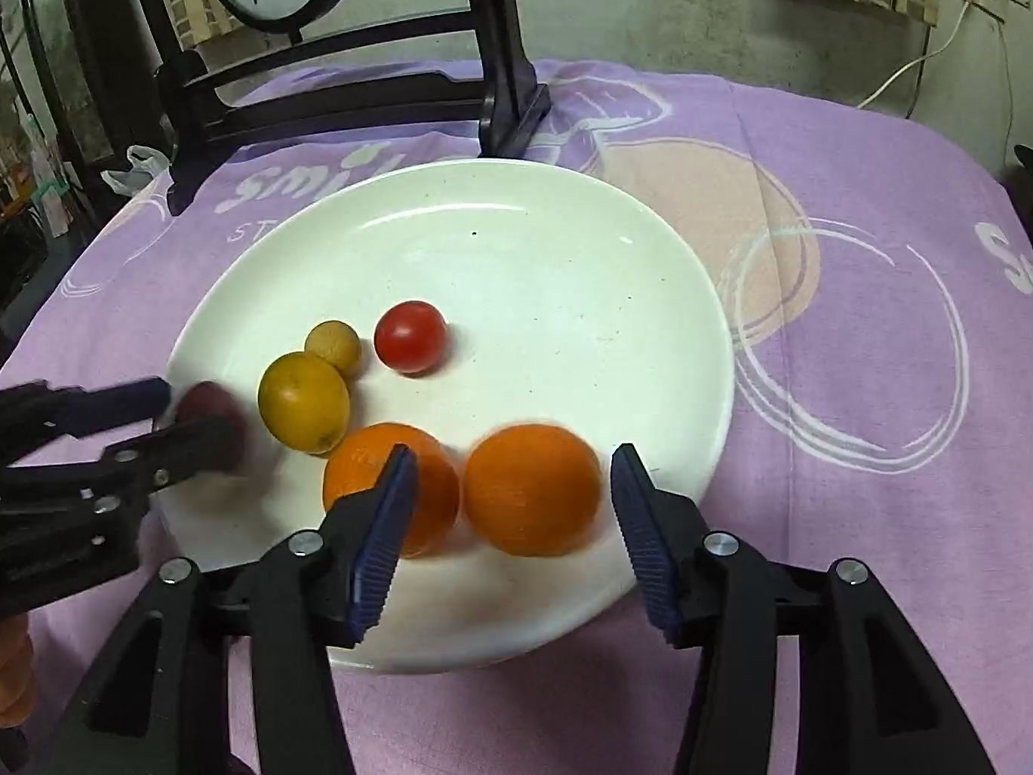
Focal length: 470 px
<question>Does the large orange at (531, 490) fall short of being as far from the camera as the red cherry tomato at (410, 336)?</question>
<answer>Yes</answer>
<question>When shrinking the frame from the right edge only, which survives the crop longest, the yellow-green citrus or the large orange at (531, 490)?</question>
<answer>The yellow-green citrus</answer>
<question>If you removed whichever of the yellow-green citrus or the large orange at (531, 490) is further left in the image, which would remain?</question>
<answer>The large orange</answer>
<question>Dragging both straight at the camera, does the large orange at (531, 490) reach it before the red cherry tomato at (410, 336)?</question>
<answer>Yes</answer>
